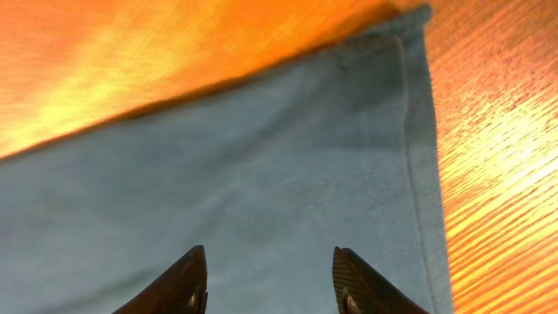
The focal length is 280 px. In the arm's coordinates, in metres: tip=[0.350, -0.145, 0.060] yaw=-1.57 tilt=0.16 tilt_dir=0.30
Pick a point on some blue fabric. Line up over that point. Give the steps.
Blue fabric: at (272, 173)
Going straight down, the gripper lands at: (282, 181)
Error right in the image ≈ -0.006 m
Error up in the image ≈ 0.005 m
Image right, in the arm's axes = (cos(yaw), sin(yaw)) = (cos(-1.57), sin(-1.57)) = (0.001, -1.000)
Image up, in the arm's axes = (-sin(yaw), cos(yaw)) = (1.000, 0.001)
Move = error right × image right + error up × image up = -0.006 × (0.001, -1.000) + 0.005 × (1.000, 0.001) = (0.005, 0.006) m
Target = tip + move = (0.350, -0.145) + (0.005, 0.006) = (0.355, -0.139) m
Distance to move = √(0.005² + 0.006²) = 0.008 m
Lined up to begin with (within 0.02 m)? 0.008 < 0.02, so yes
